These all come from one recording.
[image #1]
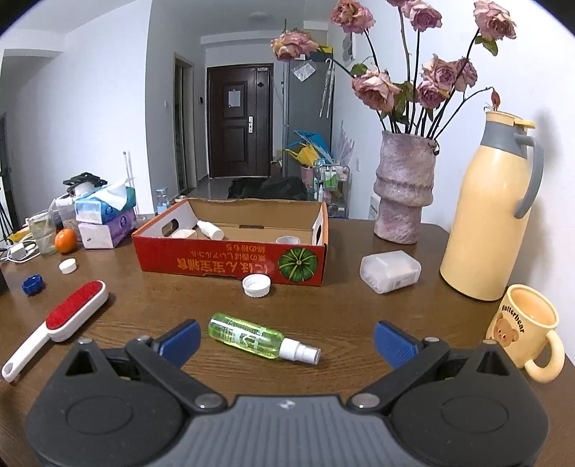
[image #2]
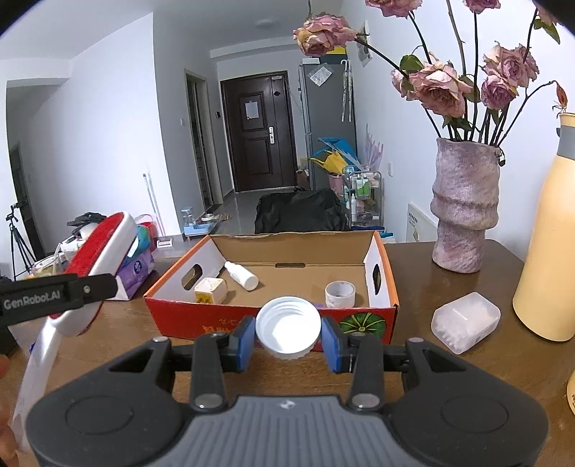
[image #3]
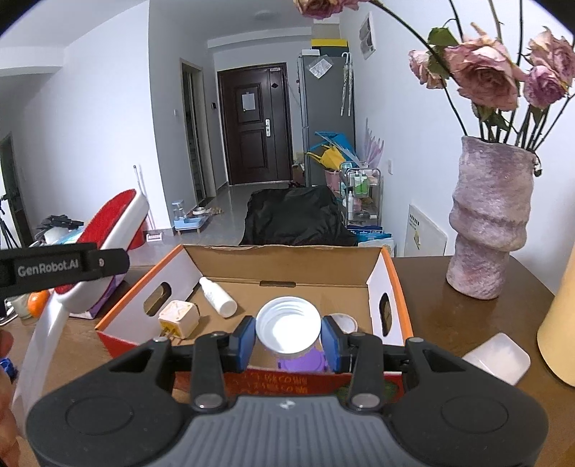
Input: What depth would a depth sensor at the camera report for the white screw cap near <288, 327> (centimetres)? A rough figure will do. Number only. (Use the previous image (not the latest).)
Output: 14
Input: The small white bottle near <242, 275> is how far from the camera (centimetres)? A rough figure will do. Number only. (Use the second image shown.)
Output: 47
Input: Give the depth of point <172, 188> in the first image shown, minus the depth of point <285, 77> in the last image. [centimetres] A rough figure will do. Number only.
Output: -54
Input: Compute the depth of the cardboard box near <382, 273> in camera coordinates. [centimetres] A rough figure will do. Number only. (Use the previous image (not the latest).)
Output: 36
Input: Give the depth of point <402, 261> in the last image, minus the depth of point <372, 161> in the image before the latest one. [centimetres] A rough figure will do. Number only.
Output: -165
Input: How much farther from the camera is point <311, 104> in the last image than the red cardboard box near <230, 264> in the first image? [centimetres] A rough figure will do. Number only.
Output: 208
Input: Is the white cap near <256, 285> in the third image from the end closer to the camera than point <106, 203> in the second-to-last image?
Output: Yes.
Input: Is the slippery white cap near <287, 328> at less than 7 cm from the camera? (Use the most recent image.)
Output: No.
